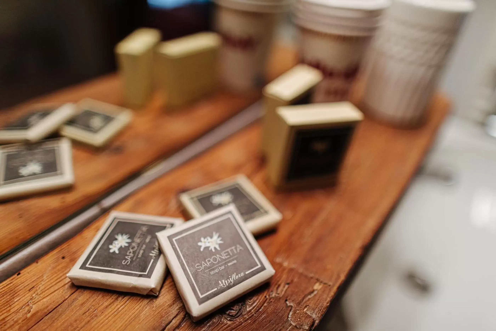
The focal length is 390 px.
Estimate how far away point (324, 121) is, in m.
0.256
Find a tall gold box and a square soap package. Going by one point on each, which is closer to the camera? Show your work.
Tall gold box: at (311, 144), depth: about 26.4 cm
Square soap package: at (214, 260), depth: about 21.6 cm
Compare the depths: 21.6 < 26.4
Closer: square soap package
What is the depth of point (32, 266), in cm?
22.0
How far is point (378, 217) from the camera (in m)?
0.275
